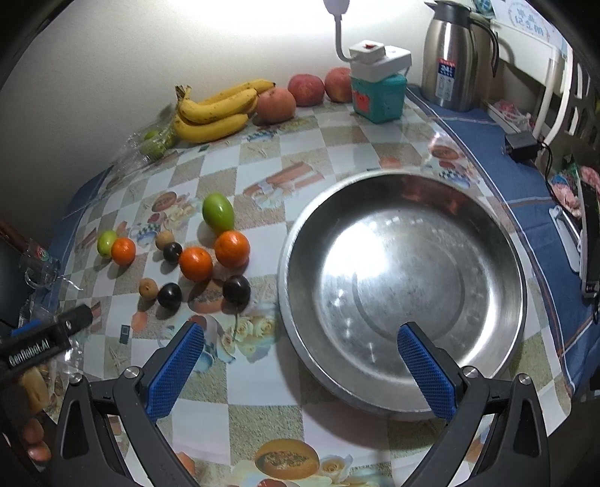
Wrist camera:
Quick one: depth of the surface at (203, 396)?
I'd estimate 174 millimeters.
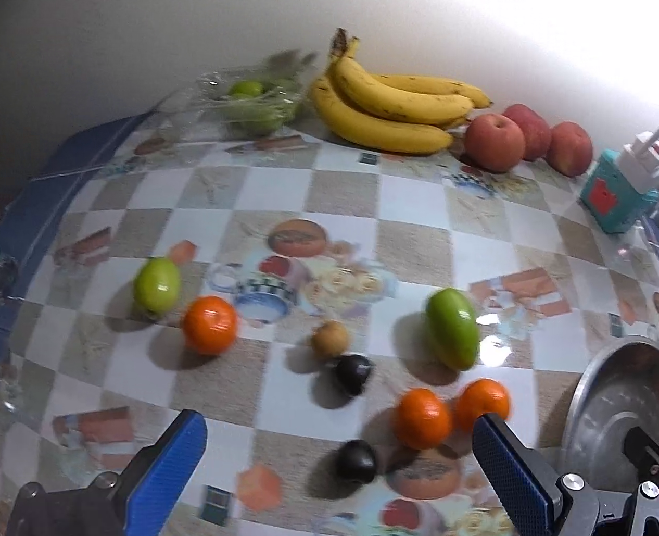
Quick one: depth of the surface at (567, 369)?
I'd estimate 199 millimeters.
